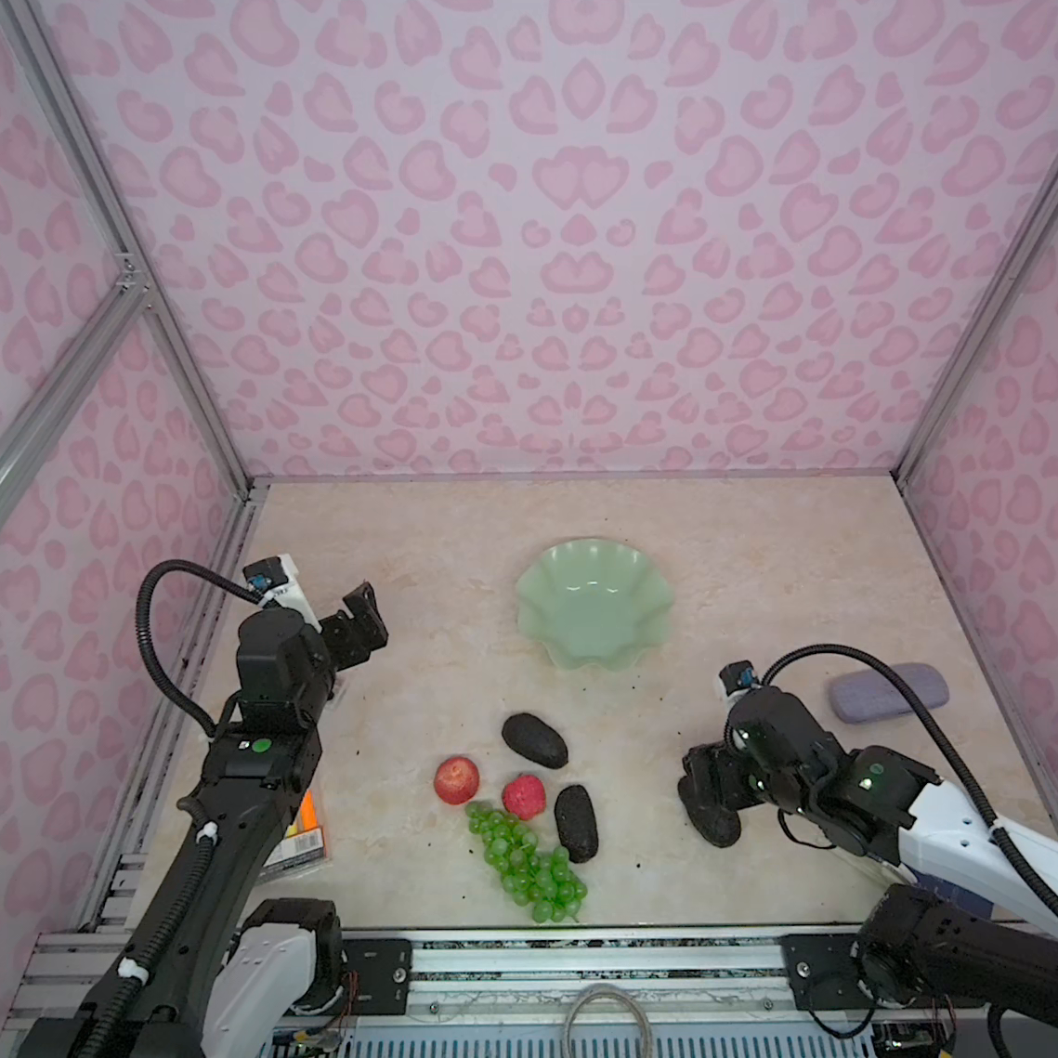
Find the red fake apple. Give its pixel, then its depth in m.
(456, 779), 0.846 m
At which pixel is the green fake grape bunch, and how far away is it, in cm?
(545, 883), 76.0 cm
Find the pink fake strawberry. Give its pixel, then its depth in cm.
(524, 797), 83.0 cm
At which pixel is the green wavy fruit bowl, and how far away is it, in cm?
(589, 601), 105.5 cm
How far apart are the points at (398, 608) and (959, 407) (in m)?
0.95
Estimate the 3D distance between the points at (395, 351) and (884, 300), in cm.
73.3
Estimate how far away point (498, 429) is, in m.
1.20
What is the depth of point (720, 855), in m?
0.83
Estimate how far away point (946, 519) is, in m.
1.16
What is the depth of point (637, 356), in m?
1.09
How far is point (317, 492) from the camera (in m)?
1.23
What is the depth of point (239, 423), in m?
1.18
